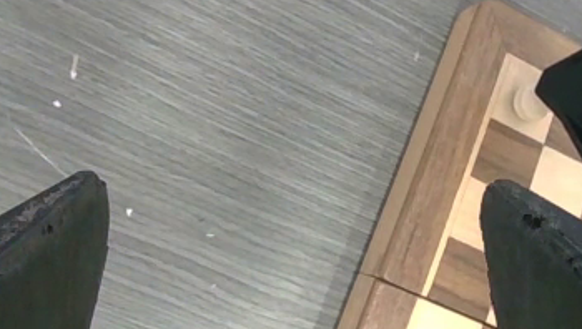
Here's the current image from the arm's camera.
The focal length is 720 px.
how far away is the point at 572,255 from the camera in this shot
Tell me briefly.

About 9.9 cm.

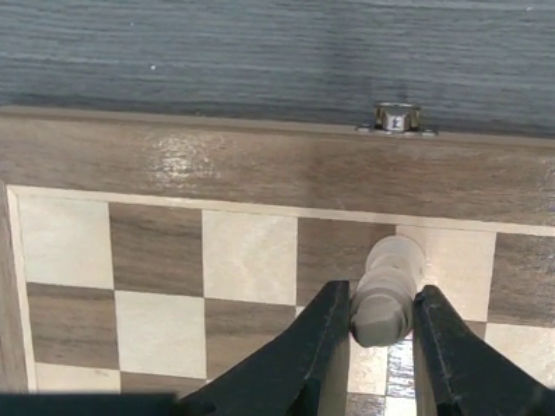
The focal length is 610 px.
how far away is the point at 41,260 from the camera in this shot
Tell me briefly.

About 21.6 cm.

